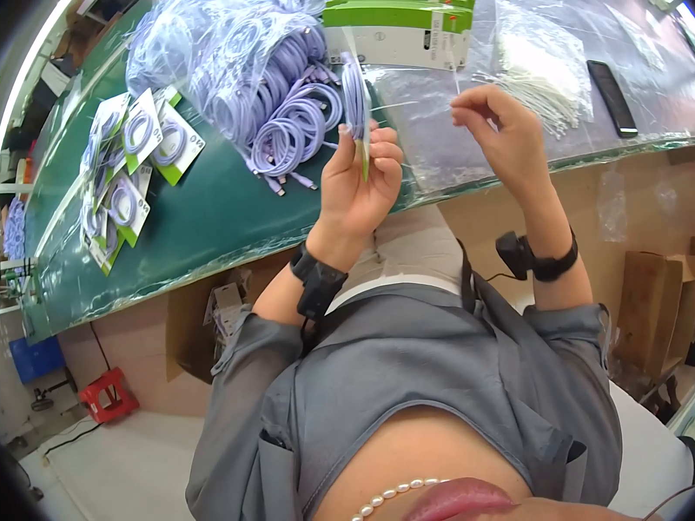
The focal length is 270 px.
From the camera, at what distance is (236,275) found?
102.8cm

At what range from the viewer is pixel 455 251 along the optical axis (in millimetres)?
485

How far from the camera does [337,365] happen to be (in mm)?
226

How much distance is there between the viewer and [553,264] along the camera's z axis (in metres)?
0.232

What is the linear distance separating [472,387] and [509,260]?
17.9 centimetres

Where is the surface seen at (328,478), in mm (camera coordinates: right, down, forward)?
(-15, 153, 140)

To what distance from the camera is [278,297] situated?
1.084ft

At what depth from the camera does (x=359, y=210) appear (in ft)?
0.902

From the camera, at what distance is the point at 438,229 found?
19.32 inches

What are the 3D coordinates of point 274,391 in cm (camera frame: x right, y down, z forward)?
(-7.1, 12.6, 22.9)

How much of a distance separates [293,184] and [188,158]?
8.67 inches

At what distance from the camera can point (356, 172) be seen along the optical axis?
0.272 m

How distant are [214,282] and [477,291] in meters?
0.932

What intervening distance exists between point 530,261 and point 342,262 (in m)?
0.225

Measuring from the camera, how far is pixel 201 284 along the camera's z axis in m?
0.918

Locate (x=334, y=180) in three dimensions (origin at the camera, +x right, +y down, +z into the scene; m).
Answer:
(-0.014, -0.084, 0.272)
